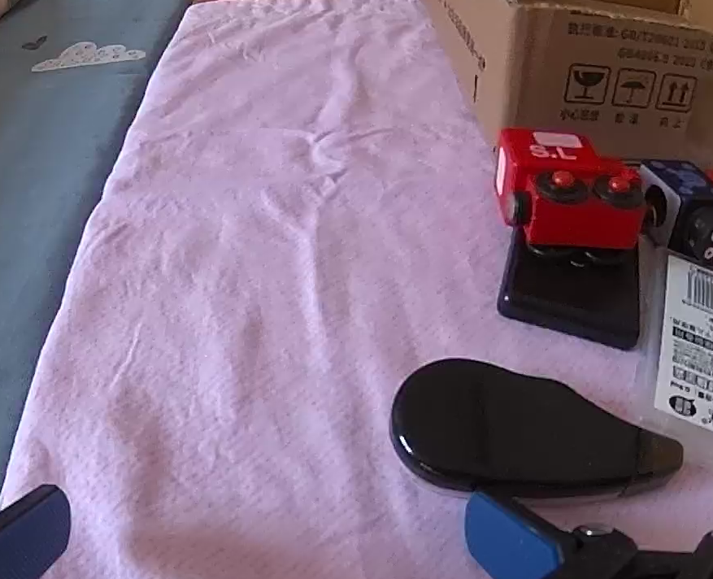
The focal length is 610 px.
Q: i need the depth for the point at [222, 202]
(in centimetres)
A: About 24.6 centimetres from the camera.
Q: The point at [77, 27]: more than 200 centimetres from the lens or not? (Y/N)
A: N
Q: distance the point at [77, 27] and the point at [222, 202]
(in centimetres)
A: 57.9 centimetres
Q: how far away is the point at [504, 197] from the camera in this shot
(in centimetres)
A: 21.8 centimetres or so.
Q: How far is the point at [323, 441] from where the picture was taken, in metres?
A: The depth is 0.168 metres.
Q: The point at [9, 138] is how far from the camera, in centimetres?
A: Close to 45.8 centimetres.
